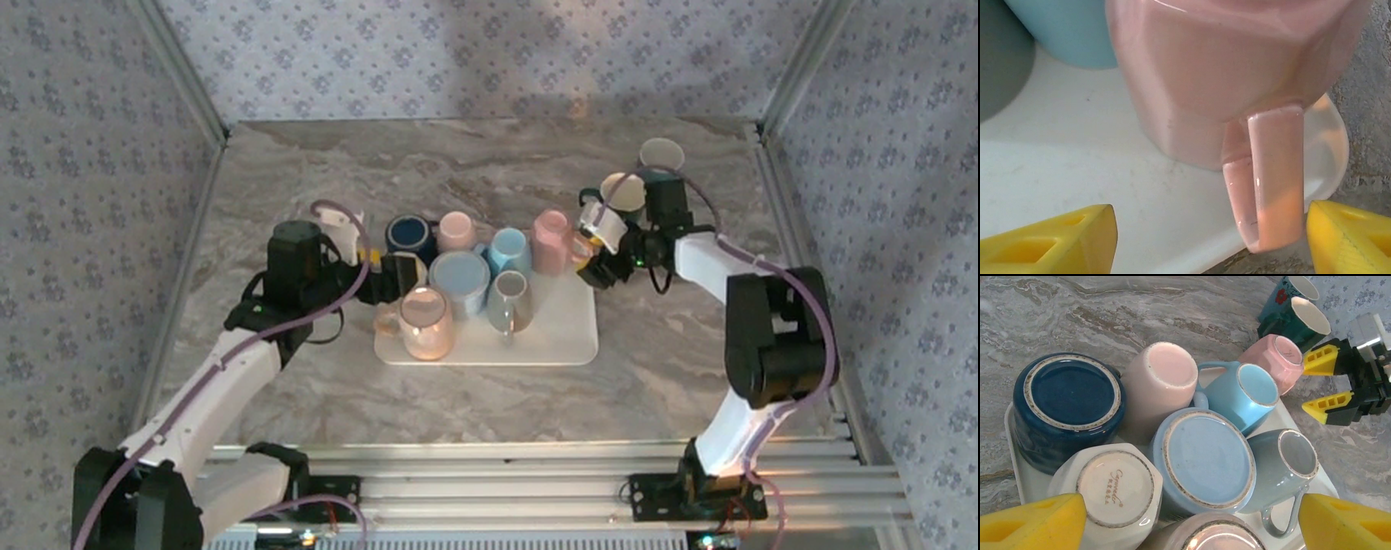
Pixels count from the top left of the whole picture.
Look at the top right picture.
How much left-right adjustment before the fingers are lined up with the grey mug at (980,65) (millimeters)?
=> Left: 96mm.
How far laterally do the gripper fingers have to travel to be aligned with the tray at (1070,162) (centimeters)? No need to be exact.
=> Left: 7cm.
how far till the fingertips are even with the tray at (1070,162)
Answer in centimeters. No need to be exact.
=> 6cm.
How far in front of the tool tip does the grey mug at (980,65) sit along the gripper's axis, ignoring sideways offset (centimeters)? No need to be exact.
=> 5cm.
